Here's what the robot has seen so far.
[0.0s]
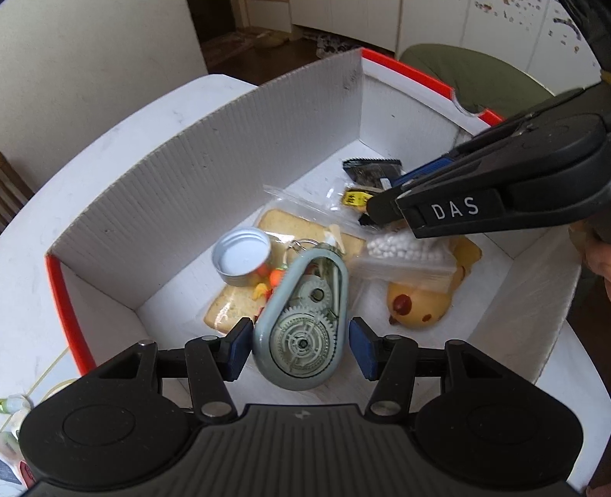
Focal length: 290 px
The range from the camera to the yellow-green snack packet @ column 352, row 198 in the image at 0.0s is 19.7 centimeters.
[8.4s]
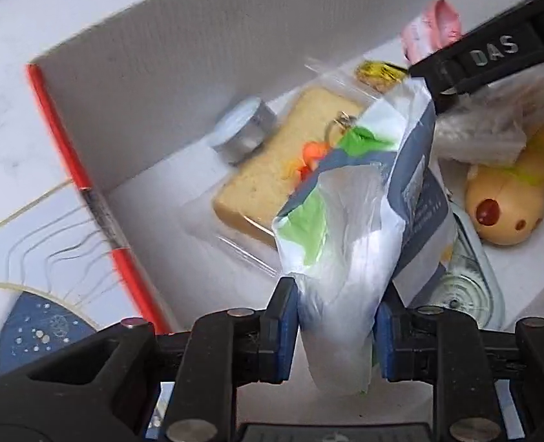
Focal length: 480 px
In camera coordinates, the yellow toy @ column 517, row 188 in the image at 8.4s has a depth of 21.8 centimeters.
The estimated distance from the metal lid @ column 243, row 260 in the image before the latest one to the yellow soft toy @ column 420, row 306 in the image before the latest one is 11.5 centimeters.
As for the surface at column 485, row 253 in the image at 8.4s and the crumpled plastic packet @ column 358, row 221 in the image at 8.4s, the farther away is the surface at column 485, row 253 in the image at 8.4s.
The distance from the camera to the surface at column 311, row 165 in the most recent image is 23.6 centimeters.
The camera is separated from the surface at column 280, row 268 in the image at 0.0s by 18.8 centimeters.
